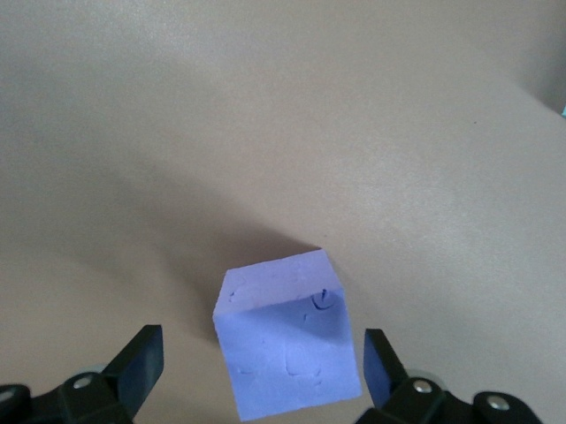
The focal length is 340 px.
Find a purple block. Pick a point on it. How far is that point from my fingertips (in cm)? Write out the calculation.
Where the fingertips would meet: at (264, 345), depth ≈ 16.4 cm
Purple block: at (281, 322), depth ≈ 15.2 cm
Ahead = object depth - fingertip depth = 15.2 - 16.4 = -1.2 cm
Right of the fingertips ≈ 0.9 cm
Down from the fingertips ≈ -1.5 cm
Straight-line distance = √(ahead² + right² + down²) = √((-1.2)² + 0.9² + (-1.5)²) = 2.1 cm
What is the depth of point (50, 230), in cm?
19.7
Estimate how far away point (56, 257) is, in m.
0.20
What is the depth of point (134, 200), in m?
0.20
